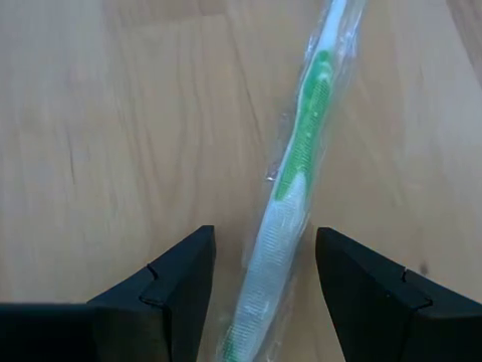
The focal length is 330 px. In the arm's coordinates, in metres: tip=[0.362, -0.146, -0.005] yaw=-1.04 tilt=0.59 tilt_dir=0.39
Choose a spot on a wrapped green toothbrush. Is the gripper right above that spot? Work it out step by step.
Wrapped green toothbrush: at (289, 191)
Going straight down, the gripper lands at: (263, 241)
Gap right in the image ~ 0.009 m
Gap up in the image ~ 0.017 m
Image right, in the arm's axes = (cos(yaw), sin(yaw)) = (cos(-1.04), sin(-1.04)) = (0.506, -0.862)
Image up, in the arm's axes = (-sin(yaw), cos(yaw)) = (0.862, 0.506)
Move = gap right * image right + gap up * image up = 0.009 * (0.506, -0.862) + 0.017 * (0.862, 0.506) = (0.019, 0.001) m
Goal = tip + move = (0.362, -0.146) + (0.019, 0.001) = (0.381, -0.145) m
Distance to move = sqrt(0.019**2 + 0.001**2) = 0.019 m
Lined up (within 0.02 m)? 0.019 < 0.02, so yes
